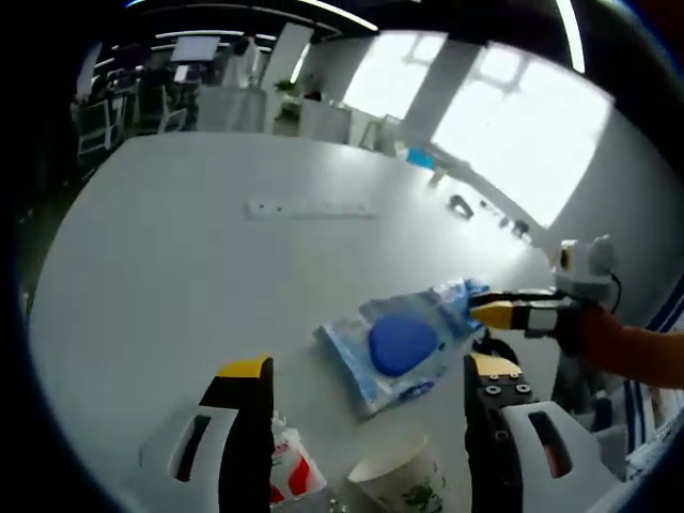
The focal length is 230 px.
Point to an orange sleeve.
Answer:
(641, 358)

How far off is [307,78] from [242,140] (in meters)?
4.959

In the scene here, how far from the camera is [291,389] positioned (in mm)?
186

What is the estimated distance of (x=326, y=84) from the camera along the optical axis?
362.9 cm

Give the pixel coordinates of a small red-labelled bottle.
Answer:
(289,470)

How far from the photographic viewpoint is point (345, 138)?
59.91 inches

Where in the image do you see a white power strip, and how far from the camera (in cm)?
(310, 210), 43.1 cm

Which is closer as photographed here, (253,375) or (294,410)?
(253,375)

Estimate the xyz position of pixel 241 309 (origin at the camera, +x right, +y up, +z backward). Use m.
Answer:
(-0.136, -0.052, -0.225)

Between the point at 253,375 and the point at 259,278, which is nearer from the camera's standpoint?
the point at 253,375

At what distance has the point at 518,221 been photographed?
137.7cm

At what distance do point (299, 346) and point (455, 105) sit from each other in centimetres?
300.2

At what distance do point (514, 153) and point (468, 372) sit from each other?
259.3cm

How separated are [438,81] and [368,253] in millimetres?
3095

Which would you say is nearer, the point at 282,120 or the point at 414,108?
the point at 414,108

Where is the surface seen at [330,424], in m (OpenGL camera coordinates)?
(-0.030, -0.152, -0.173)

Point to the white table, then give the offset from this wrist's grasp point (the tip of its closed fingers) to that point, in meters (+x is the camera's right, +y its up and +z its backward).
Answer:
[214, 246], offset (-0.205, 0.074, -0.145)

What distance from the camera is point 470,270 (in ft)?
1.698

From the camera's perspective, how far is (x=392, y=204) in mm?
619

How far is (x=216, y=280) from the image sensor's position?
0.772 ft

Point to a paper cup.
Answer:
(401,481)

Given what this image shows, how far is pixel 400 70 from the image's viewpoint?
97.32 inches
